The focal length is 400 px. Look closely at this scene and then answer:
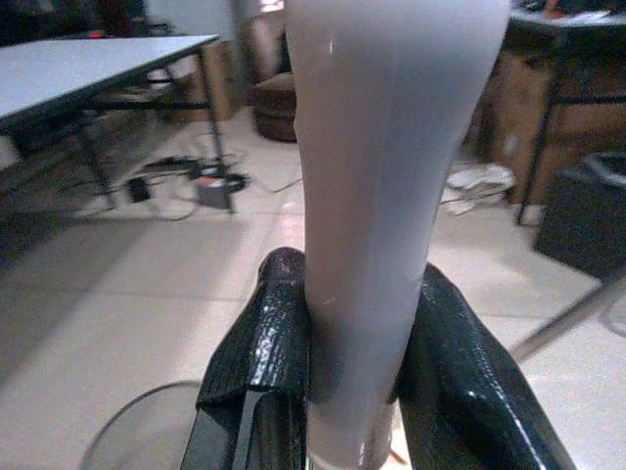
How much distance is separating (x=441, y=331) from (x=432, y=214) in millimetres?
20

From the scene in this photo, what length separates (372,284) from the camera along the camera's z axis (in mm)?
61

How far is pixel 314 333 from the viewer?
0.071 meters

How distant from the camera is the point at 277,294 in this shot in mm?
68

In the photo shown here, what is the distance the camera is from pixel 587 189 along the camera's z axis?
104.5 cm

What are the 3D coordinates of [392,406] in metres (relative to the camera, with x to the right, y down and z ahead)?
(0.016, 0.036, 0.084)

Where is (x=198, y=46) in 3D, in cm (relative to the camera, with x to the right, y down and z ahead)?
(-32.8, -52.9, 109.3)

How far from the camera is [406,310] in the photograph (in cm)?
6.6

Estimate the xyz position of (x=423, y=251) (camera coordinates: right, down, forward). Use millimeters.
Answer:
(16, 2, 62)

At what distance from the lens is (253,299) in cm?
7.0

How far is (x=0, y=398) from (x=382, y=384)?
1.177 m

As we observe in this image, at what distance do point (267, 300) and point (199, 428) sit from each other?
22 mm

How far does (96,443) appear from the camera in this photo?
0.651 m

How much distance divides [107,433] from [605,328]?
112.2 centimetres

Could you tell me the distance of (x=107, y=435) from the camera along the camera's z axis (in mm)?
666

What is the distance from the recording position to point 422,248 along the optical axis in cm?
6.1
